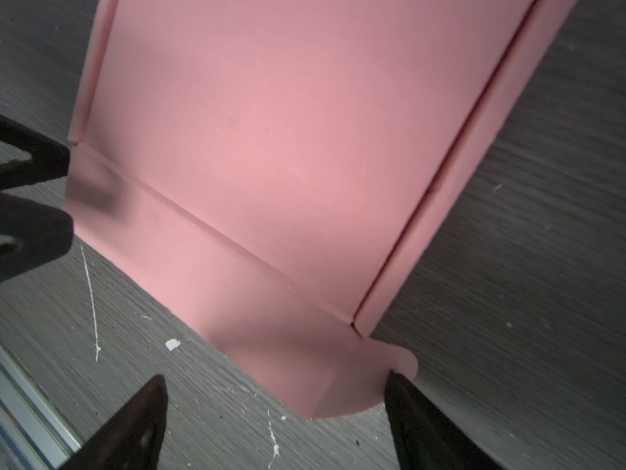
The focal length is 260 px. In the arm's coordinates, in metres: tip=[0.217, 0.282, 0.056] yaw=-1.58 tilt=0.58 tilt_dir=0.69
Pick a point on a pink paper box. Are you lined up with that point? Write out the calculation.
Pink paper box: at (281, 136)
Where the gripper would land: (278, 383)
Gap right in the image ≈ 0.003 m
Gap up in the image ≈ 0.083 m
Image right, in the arm's axes = (cos(yaw), sin(yaw)) = (cos(-1.58), sin(-1.58)) = (-0.009, -1.000)
Image up, in the arm's axes = (-sin(yaw), cos(yaw)) = (1.000, -0.009)
Move = gap right × image right + gap up × image up = 0.003 × (-0.009, -1.000) + 0.083 × (1.000, -0.009) = (0.083, -0.004) m
Target = tip + move = (0.217, 0.282) + (0.083, -0.004) = (0.300, 0.278) m
Length of the move = √(0.083² + (-0.004)²) = 0.083 m
Lined up (within 0.02 m)? 0.083 ≥ 0.02, so no
